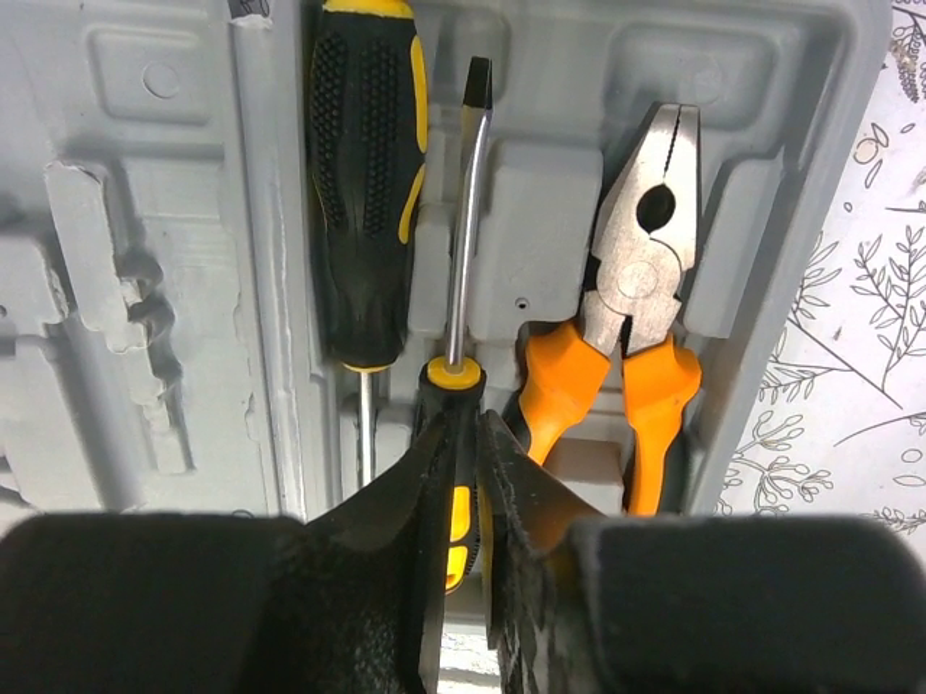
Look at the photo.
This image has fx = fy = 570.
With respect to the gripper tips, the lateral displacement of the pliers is four centimetres to the right.
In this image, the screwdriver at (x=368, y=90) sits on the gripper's left.
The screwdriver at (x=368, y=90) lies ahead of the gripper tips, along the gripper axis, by three centimetres.
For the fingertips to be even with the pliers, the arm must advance two centimetres.
